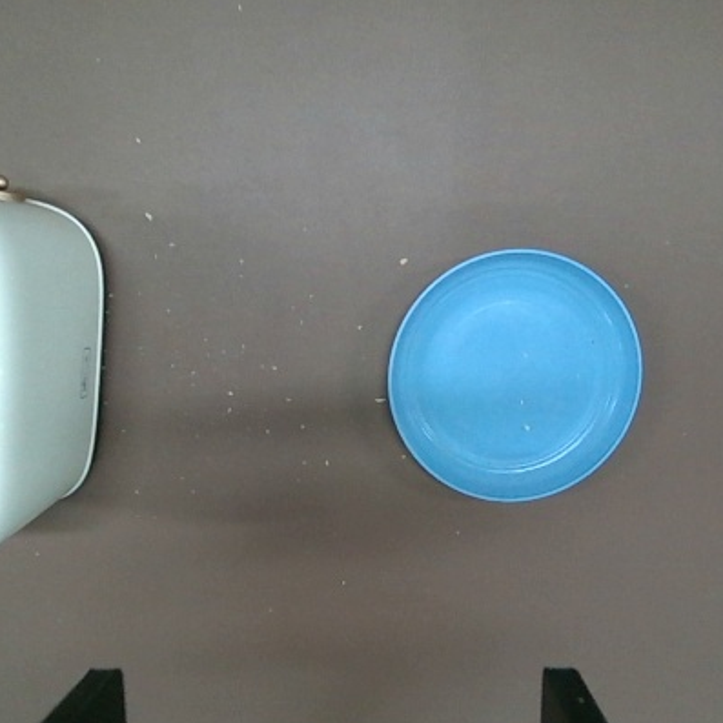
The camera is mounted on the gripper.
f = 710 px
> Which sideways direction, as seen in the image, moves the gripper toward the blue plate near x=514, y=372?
Right
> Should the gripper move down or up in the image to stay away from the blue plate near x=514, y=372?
Down
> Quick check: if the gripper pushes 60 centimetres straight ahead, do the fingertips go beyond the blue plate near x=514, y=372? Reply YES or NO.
YES
